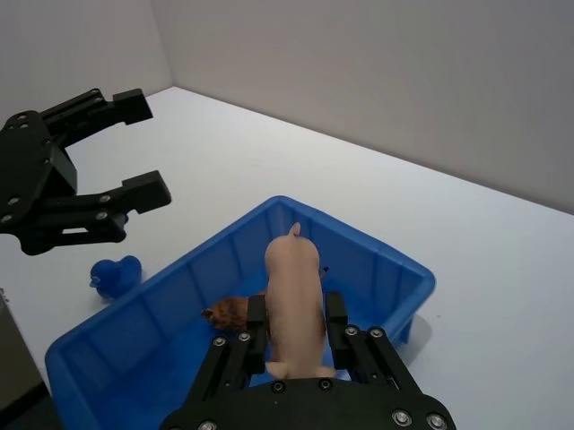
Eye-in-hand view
1. Please report the distance between the lens and the spot at column 333, row 268.
Its depth is about 0.346 m.
2. How much distance separates the camera from the spot at column 178, row 342?
Its depth is about 0.321 m.
3. From the camera, how far is the spot at column 207, row 246?
The camera is 0.317 m from the spot at column 207, row 246.
4. i need the depth for the spot at column 60, row 86
It's roughly 0.727 m from the lens.
